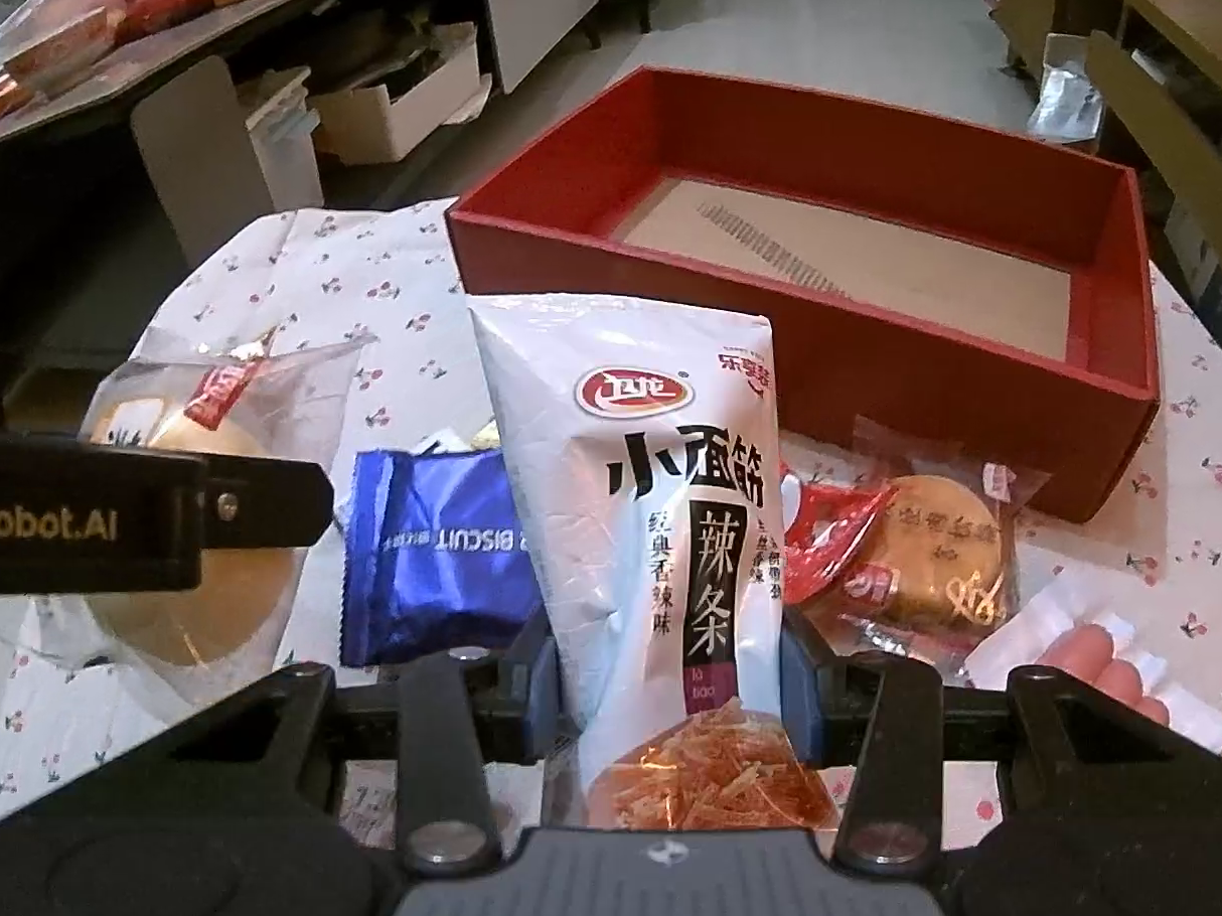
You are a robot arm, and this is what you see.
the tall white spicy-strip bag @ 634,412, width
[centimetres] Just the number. 4.6
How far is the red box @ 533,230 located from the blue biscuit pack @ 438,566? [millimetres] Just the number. 136
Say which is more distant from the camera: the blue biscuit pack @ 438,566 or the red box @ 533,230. red box
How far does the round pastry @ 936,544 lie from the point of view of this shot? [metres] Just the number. 0.235
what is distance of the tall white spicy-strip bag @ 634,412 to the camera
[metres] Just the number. 0.129
